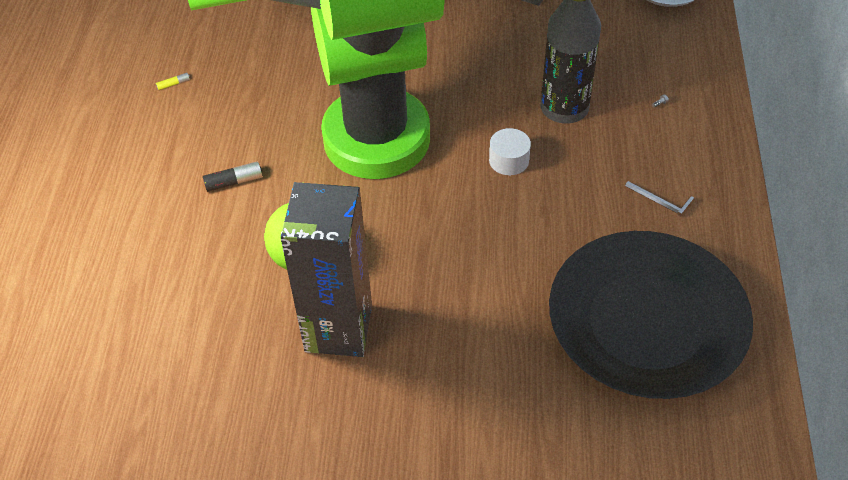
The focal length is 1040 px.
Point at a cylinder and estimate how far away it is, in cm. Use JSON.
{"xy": [509, 151], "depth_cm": 126.9}
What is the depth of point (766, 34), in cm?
191.0
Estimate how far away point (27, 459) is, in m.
1.065
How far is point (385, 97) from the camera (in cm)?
121.8
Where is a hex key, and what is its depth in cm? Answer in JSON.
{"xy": [661, 201], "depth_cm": 124.8}
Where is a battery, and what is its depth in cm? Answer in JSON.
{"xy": [172, 81], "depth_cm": 138.9}
